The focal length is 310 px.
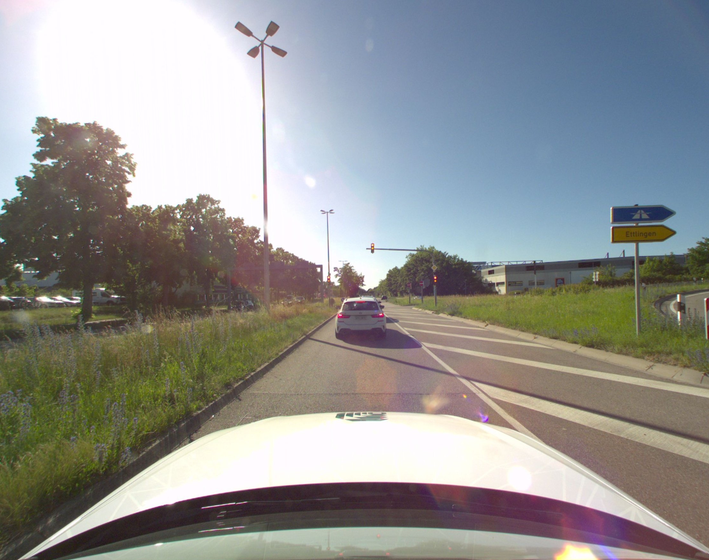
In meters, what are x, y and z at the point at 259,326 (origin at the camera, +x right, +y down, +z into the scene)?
(-3.33, 1.65, 10.86)

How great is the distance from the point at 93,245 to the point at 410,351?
29322 mm

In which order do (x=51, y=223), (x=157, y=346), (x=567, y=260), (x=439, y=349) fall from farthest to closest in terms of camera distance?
(x=567, y=260), (x=51, y=223), (x=439, y=349), (x=157, y=346)

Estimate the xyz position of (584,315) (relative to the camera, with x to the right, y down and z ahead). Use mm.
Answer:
(9902, 1515, 13222)

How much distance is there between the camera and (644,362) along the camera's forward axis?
6.10 metres

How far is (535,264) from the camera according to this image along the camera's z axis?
76779mm

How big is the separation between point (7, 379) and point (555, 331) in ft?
40.9

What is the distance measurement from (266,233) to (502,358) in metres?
12.2

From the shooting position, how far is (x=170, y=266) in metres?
32.1

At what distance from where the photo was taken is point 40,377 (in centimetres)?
382

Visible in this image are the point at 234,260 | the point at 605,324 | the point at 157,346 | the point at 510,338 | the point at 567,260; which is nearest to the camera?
the point at 157,346

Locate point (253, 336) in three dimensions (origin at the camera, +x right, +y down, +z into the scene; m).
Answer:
(-2.89, 1.59, 8.78)

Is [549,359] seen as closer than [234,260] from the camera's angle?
Yes

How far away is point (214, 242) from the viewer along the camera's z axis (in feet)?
152

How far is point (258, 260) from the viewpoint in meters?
64.8

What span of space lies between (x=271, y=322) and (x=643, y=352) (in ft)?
37.2

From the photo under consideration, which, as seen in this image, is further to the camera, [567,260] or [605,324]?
[567,260]

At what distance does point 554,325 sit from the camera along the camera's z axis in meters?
10.2

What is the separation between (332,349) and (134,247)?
91.0 feet

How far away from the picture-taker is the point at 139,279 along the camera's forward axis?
32677 millimetres

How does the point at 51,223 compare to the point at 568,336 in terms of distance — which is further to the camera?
the point at 51,223

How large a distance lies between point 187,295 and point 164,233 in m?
21.9

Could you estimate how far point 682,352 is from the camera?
5.87 meters
